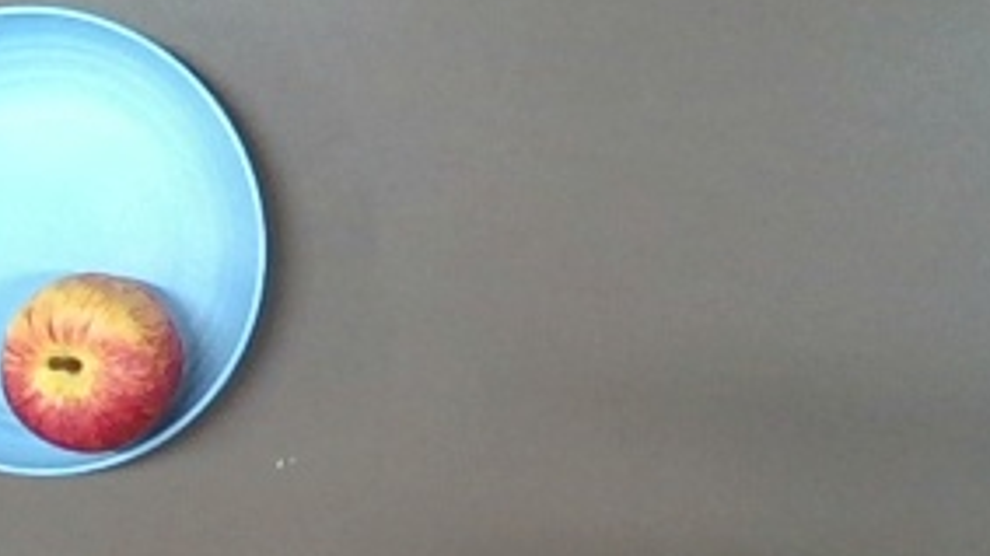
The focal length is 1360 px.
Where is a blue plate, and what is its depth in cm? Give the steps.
Location: (19, 152)
Edges: (36, 8), (36, 473)
Span in the image = 473 - 8 = 465 px
Real span: about 20.0 cm
Depth = focal length * real span / span in the image = 1360 * 20.0 / 465 = 58.5 cm
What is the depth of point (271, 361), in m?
0.603
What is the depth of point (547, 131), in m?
0.579
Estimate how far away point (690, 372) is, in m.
0.592
